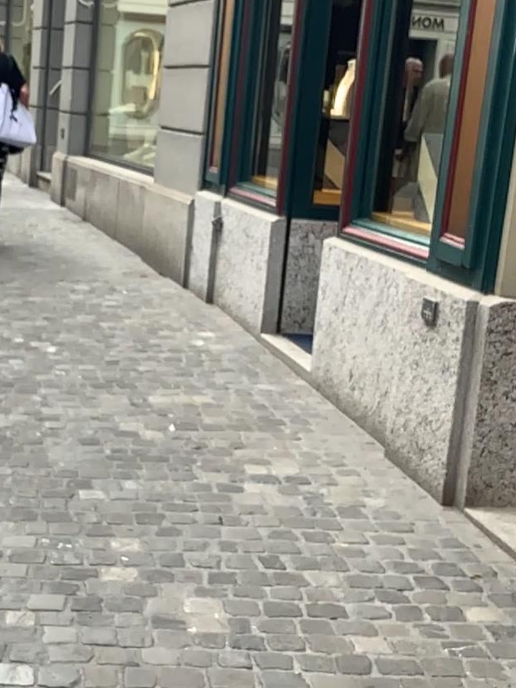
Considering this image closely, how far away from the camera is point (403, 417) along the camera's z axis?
15.5 feet

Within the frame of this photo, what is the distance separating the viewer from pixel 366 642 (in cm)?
323

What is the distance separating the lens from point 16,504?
3918 millimetres

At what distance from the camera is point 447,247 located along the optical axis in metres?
4.45

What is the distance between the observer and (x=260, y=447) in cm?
470

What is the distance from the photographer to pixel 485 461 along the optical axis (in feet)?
14.0
